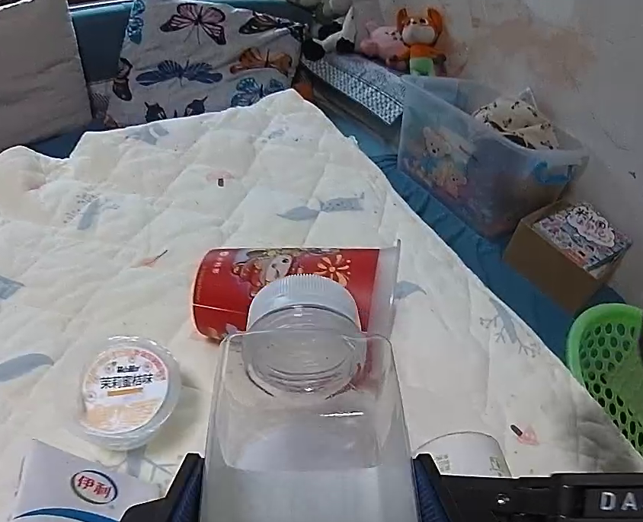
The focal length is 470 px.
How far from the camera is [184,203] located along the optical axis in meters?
0.417

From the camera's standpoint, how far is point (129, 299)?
316 millimetres

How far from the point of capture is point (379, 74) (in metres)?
1.374

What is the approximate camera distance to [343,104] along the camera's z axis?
1.506 m

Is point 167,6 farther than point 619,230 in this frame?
Yes

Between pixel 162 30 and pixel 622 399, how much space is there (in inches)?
59.39

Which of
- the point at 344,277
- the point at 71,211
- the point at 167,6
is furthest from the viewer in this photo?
the point at 167,6

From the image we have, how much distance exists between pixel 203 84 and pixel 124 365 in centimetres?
131.7

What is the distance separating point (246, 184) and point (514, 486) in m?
0.373

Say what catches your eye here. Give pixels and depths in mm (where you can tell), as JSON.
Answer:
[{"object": "clear bottle", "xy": [314, 514]}, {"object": "red cup", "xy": [229, 291], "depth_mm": 263}]

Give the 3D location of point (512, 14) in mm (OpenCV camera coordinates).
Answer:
(531, -722, 1120)

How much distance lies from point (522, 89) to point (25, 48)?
1418 mm

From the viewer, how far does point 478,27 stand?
1.232 meters

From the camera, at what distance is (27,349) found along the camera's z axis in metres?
0.265

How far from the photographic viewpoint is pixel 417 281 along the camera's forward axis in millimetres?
379

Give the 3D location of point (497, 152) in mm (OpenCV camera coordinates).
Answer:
(379, -247, 958)

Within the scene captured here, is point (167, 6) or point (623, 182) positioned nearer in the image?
point (623, 182)

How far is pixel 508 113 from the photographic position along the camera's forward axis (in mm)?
1021
